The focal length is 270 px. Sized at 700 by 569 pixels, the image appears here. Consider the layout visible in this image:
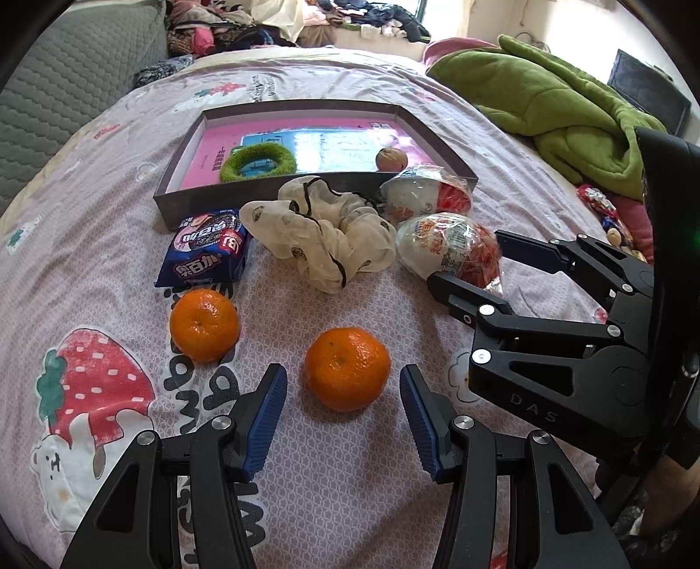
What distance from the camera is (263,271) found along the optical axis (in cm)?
16.5

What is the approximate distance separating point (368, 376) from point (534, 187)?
393 mm

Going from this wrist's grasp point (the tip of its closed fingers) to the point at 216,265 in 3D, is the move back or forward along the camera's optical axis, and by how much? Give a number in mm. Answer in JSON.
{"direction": "forward", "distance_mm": 23}

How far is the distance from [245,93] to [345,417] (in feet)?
1.817

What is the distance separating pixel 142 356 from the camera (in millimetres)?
127

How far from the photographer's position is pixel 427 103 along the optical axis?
443 millimetres

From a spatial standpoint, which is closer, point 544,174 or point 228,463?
point 228,463

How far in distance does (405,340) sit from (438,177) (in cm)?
11.9

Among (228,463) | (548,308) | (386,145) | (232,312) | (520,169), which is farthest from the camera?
(520,169)

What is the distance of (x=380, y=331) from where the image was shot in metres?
0.150

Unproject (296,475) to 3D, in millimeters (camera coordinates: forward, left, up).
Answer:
(108, 23, -84)

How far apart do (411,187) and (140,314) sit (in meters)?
0.209

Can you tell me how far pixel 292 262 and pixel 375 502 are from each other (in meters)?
0.144

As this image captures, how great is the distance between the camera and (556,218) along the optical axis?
0.266 m

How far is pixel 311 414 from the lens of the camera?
12.5 centimetres

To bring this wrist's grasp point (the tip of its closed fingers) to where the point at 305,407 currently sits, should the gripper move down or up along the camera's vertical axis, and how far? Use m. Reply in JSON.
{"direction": "down", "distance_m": 0.018}

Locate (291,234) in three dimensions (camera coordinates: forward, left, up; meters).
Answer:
(0.107, 0.022, 0.027)

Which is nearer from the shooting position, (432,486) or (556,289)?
(432,486)

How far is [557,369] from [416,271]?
0.097 m

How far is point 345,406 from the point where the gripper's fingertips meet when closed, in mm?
20

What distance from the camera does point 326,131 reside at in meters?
0.303

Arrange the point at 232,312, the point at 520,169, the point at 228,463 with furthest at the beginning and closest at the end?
1. the point at 520,169
2. the point at 232,312
3. the point at 228,463

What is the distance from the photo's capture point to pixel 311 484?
0.106 m

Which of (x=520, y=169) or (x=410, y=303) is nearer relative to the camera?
(x=410, y=303)

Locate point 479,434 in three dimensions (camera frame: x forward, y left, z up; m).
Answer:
(0.068, -0.041, -0.041)

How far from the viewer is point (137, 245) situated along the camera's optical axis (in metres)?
0.172

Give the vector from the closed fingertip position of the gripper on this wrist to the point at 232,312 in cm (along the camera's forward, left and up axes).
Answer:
(0.3, 5.9, 2.8)
